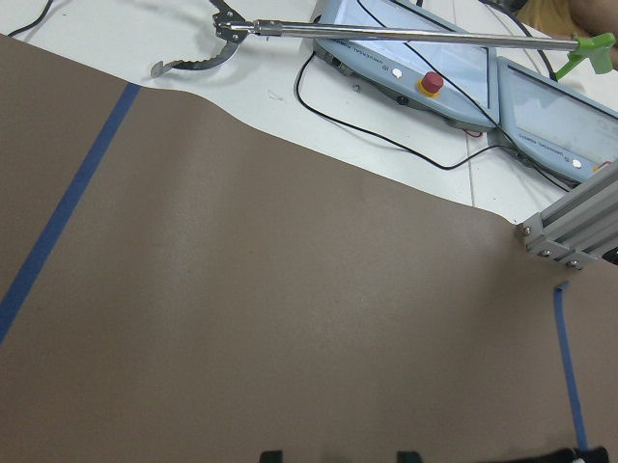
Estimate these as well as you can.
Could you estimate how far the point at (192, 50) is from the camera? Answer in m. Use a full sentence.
In this image, the depth of the point at (192, 50) is roughly 0.551 m.
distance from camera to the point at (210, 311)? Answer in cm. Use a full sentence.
The camera is separated from the point at (210, 311) by 28.4 cm.
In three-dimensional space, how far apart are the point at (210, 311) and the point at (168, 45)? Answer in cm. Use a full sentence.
The vector from the point at (210, 311) to the point at (168, 45) has a length of 39.2 cm.
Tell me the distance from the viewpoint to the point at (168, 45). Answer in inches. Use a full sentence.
In this image, the depth of the point at (168, 45) is roughly 21.3 in.
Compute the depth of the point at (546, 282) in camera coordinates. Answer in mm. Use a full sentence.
The point at (546, 282) has a depth from the camera of 410 mm.
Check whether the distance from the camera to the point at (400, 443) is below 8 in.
nope
